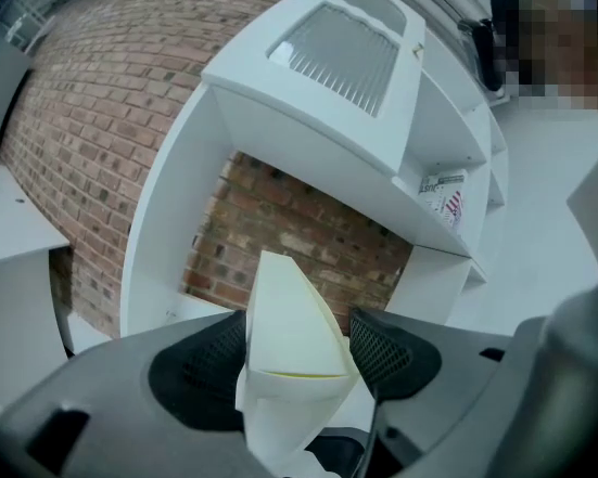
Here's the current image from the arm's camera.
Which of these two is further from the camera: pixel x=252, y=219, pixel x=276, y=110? pixel x=252, y=219
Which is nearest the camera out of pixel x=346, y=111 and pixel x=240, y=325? pixel x=240, y=325
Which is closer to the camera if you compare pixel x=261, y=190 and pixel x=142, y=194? pixel x=142, y=194
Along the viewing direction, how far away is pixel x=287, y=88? around 15.2 cm
